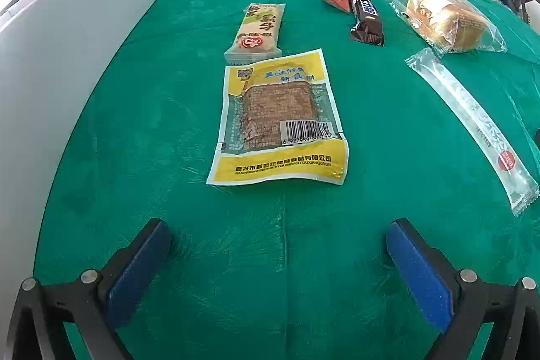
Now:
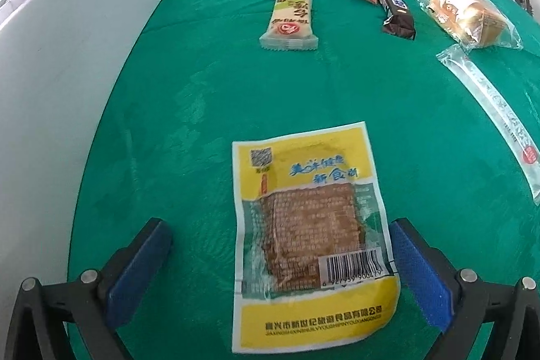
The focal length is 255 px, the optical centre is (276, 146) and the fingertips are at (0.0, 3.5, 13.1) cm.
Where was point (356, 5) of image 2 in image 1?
[327, 14]
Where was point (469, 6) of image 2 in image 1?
[443, 8]
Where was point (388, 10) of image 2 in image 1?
[357, 17]
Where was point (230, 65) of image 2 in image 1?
[195, 77]
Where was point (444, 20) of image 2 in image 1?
[418, 24]
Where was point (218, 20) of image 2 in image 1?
[192, 33]
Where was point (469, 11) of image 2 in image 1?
[444, 14]
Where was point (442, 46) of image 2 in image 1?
[413, 51]
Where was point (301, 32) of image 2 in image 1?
[264, 45]
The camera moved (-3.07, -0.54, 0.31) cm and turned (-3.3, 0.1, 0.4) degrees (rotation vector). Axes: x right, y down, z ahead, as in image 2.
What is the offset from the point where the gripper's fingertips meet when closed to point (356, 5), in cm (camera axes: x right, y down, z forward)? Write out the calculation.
Match in image 1: (327, 14)
Lens distortion: too large to triangulate
Depth ≈ 22.6 cm
Right of the camera ≈ 8.3 cm
Down from the camera ≈ -14.7 cm
From the fingertips = (right, down, depth) - fingertips = (8.3, -14.7, 22.6) - (0.0, 3.5, 13.1) = (8.3, -18.2, 9.5) cm
Between the fingers? no
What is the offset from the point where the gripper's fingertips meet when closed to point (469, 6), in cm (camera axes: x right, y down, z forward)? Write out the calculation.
Match in image 1: (443, 8)
Lens distortion: too large to triangulate
Depth ≈ 16.8 cm
Right of the camera ≈ 19.1 cm
Down from the camera ≈ -13.9 cm
From the fingertips = (right, down, depth) - fingertips = (19.1, -13.9, 16.8) - (0.0, 3.5, 13.1) = (19.1, -17.4, 3.7) cm
Between the fingers? no
